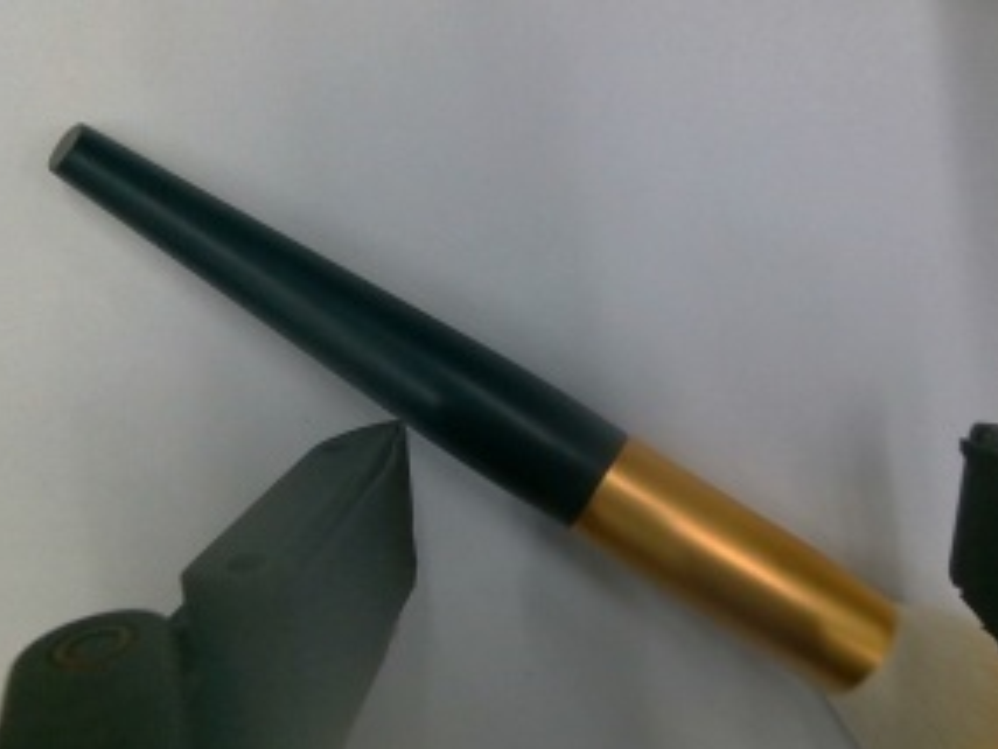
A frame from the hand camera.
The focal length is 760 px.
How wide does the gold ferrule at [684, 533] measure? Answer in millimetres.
15 mm
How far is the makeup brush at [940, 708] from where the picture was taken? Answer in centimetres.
9.4 cm
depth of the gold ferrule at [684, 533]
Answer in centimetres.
10.8 cm
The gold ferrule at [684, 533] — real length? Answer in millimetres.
46 mm
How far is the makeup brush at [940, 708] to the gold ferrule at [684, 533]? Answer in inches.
1.5 in
